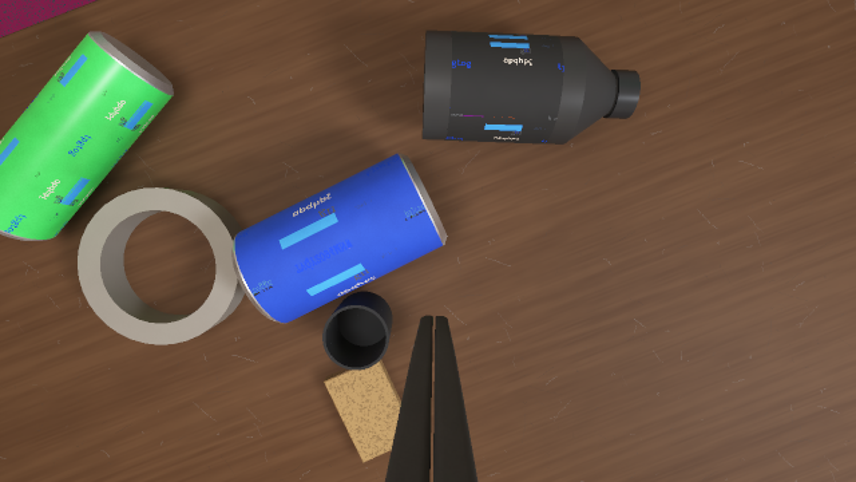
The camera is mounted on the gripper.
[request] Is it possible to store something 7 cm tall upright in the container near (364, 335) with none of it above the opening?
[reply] No
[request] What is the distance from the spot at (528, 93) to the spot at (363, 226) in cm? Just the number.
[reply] 12
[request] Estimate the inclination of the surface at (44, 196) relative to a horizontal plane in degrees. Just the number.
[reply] 49
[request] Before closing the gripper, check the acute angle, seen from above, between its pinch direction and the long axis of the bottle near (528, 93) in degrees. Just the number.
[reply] 1
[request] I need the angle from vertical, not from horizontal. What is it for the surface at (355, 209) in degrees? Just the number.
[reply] 69
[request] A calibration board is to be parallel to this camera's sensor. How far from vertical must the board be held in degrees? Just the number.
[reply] 85
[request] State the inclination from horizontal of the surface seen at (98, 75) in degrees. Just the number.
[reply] 12
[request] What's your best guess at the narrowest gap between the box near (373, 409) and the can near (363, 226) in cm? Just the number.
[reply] 6
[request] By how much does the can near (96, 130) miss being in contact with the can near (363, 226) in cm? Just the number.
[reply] 9
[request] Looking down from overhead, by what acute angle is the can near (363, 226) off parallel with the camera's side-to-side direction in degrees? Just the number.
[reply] 26
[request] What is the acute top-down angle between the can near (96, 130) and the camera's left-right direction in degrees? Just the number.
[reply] 49
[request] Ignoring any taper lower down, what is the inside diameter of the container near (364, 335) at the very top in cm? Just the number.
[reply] 4
